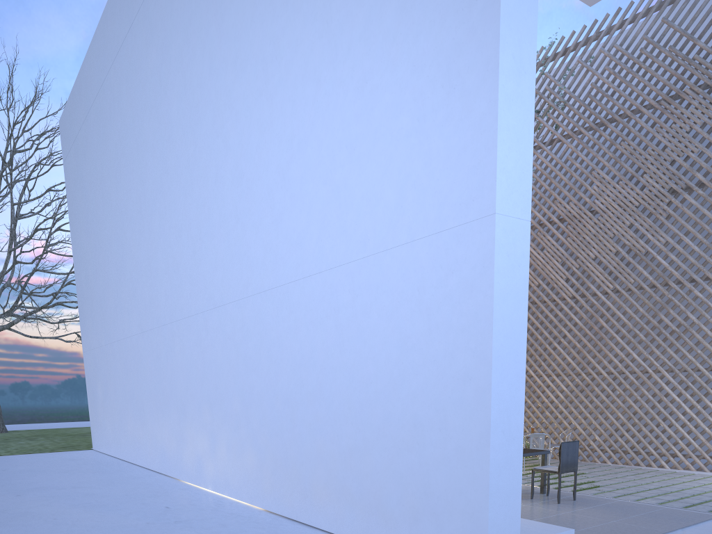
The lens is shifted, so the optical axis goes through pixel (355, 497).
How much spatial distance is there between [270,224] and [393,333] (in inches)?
52.5

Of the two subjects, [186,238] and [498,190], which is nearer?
[498,190]

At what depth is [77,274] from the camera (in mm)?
7797

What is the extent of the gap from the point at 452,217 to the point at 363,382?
33.3 inches

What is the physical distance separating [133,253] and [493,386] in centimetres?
480

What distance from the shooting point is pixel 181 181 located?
4342 millimetres

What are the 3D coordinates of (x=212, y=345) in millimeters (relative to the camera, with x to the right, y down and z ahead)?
(-1065, -1121, 4243)

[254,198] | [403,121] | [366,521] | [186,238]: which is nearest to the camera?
[403,121]

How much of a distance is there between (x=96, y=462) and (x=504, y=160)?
6.04 meters

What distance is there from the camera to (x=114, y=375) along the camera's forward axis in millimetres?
6794

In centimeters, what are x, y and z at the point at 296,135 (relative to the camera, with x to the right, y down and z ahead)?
(-31, -189, 298)

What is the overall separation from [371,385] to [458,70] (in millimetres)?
1239

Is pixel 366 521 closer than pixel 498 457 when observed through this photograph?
No

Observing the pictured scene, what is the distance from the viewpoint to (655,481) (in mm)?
4671

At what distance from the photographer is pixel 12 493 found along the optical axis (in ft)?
15.6

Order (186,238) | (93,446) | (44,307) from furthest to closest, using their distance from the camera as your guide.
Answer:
(44,307)
(93,446)
(186,238)

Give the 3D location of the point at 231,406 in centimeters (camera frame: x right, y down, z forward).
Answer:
(-89, -65, 409)

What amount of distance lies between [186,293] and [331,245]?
83.6 inches

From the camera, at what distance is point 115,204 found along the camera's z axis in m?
5.90

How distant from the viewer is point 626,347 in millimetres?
5511

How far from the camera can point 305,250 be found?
10.00ft

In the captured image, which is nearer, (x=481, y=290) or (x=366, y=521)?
(x=481, y=290)

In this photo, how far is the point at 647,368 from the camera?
5.40 m
